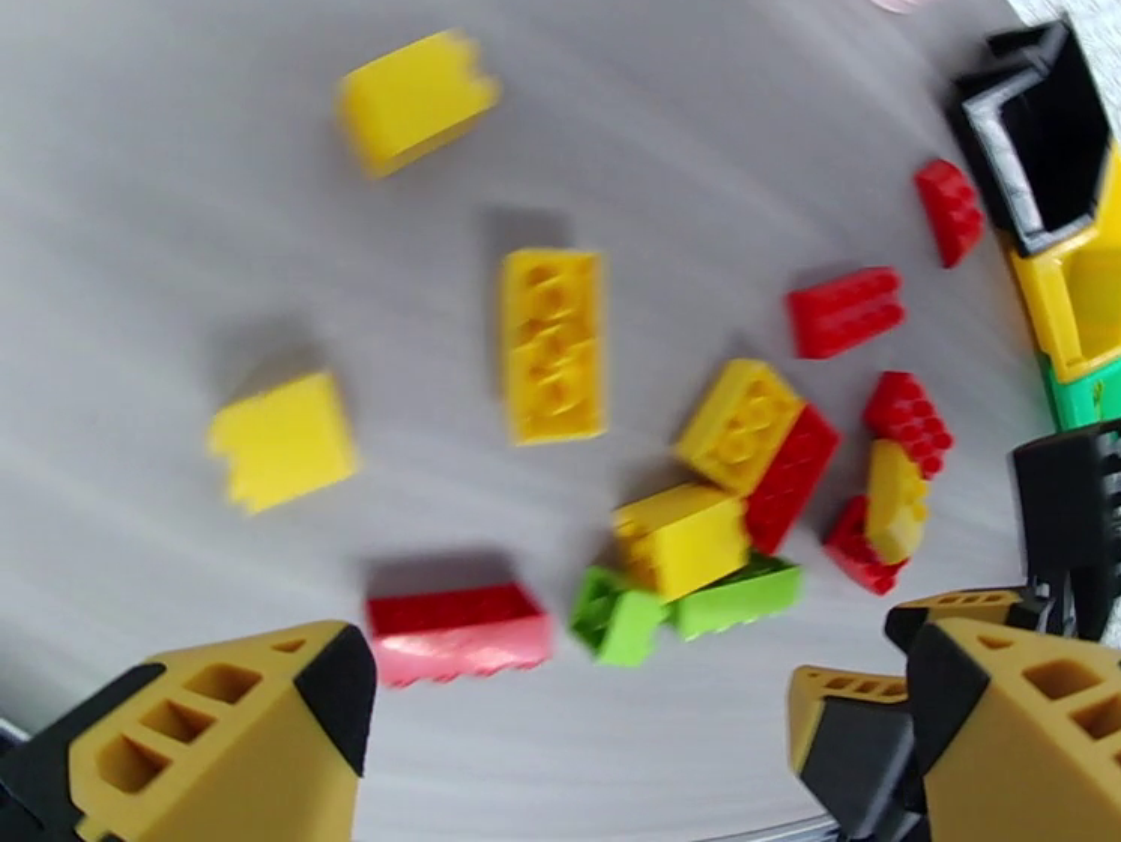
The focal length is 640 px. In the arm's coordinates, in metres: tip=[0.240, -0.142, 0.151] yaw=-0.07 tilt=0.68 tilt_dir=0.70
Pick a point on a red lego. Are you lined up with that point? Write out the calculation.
Red lego: pixel (441, 636)
Where the gripper would land, going straight down: (419, 498)
Offset right in the image ≈ -0.003 m
Offset up in the image ≈ -0.041 m
Image right, in the arm's axes = (cos(yaw), sin(yaw)) = (cos(-0.07), sin(-0.07)) = (0.998, -0.070)
Image up, in the arm's axes = (-sin(yaw), cos(yaw)) = (0.070, 0.998)
Move = offset right × image right + offset up × image up = -0.003 × (0.998, -0.070) + (-0.041) × (0.070, 0.998) = (-0.006, -0.041) m
Goal = tip + move = (0.240, -0.142) + (-0.006, -0.041) = (0.234, -0.183) m
Length of the move = √((-0.006)² + (-0.041)²) = 0.041 m
Lined up (within 0.02 m)? 0.041 ≥ 0.02, so no
